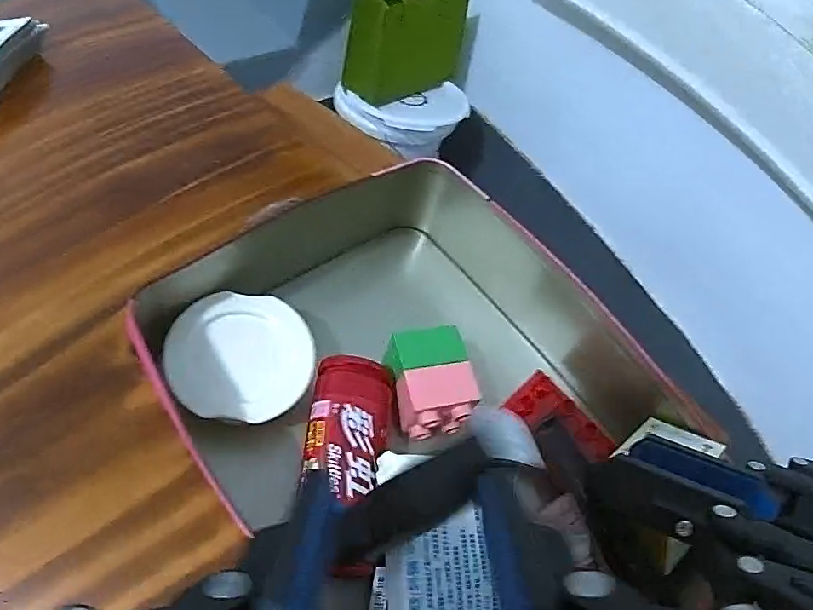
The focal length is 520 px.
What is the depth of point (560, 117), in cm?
107.9
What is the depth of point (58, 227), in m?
0.26
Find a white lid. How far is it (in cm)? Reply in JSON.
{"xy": [241, 358], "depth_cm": 22.1}
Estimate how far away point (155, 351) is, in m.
0.21
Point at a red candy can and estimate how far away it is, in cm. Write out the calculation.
Position in the image: (347, 439)
Edges: (306, 421), (391, 438)
Size in pixels = sqrt((391 - 306)**2 + (438 - 421)**2) = 87 px
True size ~ 3.6 cm
Distance = focal length * true size / size in pixels = 520 * 3.6 / 87 = 21.5 cm
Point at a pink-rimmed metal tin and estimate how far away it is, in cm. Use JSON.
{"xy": [445, 175], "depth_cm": 26.2}
